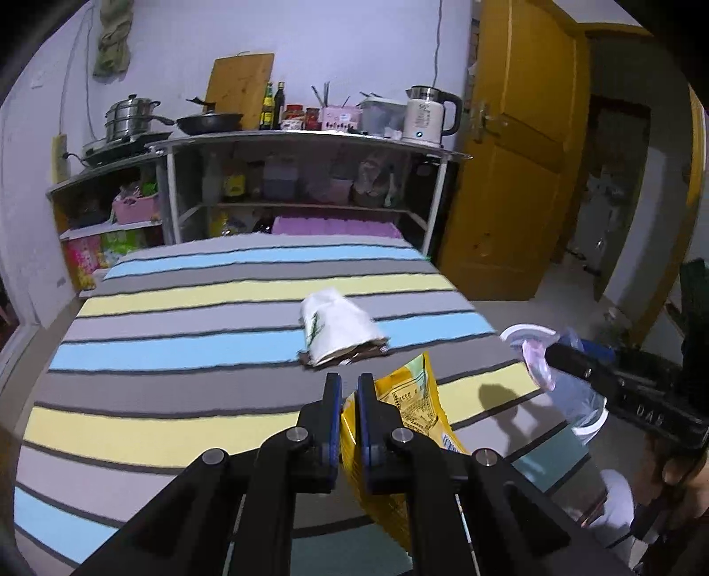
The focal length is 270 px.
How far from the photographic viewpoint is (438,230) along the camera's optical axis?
47.98 inches

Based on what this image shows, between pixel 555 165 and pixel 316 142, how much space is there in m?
1.25

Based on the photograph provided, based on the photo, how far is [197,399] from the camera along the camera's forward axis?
0.20 meters

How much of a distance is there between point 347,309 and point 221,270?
0.726 feet

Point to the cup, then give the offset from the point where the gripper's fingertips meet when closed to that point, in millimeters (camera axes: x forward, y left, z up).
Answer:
(534,355), offset (48, -146, -1)

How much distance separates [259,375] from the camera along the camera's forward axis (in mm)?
238

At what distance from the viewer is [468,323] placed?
34.1 cm

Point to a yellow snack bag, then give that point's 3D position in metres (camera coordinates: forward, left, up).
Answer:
[414,401], at (0.157, -0.039, -0.056)

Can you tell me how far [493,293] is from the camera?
139.6cm

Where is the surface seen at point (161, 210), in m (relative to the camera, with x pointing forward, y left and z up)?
(0.784, 0.704, 0.369)

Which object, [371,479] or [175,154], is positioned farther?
[175,154]

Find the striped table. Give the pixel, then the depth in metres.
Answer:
(177, 390), 0.205 metres

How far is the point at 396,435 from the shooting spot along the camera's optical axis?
0.07 m

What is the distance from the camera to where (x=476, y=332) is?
1.071ft

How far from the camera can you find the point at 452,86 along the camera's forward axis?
3.289 feet

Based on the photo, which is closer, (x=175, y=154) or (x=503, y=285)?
(x=175, y=154)

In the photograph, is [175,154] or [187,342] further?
[175,154]

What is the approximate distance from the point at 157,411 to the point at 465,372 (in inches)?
11.96

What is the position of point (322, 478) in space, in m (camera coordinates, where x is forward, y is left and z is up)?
(0.061, 0.007, -0.044)

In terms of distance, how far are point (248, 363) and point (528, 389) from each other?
0.995 feet

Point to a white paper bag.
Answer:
(337,326)
